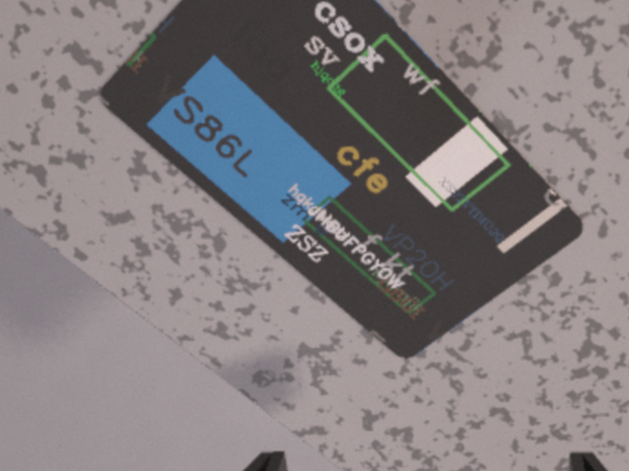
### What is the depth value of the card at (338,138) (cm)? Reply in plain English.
The card at (338,138) sits about 16.7 centimetres away.

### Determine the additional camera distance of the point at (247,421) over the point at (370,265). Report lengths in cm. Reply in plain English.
97.0 centimetres.

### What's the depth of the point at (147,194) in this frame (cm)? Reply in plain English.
Roughly 18.3 centimetres.

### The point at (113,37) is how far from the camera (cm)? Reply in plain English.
The depth is 16.7 centimetres.

